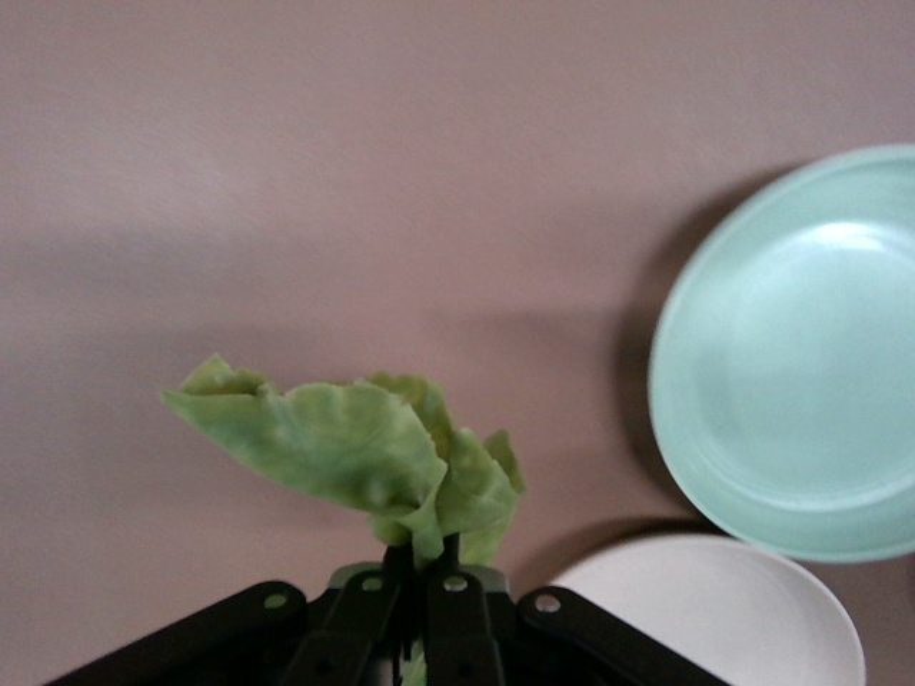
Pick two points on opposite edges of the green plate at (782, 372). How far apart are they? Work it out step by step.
Real size ≈ 18.4 cm
Edges: (782, 179), (782, 552)
Size in the image = 552 - 179 = 373 px
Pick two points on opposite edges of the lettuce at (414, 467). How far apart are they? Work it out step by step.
Real size ≈ 7.9 cm
Edges: (241, 368), (509, 521)
Size in the image = √((509 - 241)² + (521 - 368)²) = 309 px
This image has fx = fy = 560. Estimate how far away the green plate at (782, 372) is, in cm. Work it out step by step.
Depth = focal length × real size / size in the image = 560 × 18.4 / 373 = 27.6 cm
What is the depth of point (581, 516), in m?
0.308
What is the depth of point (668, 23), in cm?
24.5
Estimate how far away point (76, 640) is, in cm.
34.1
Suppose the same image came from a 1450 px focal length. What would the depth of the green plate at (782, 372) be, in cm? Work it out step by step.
Depth = focal length × real size / size in the image = 1450 × 18.4 / 373 = 71.5 cm
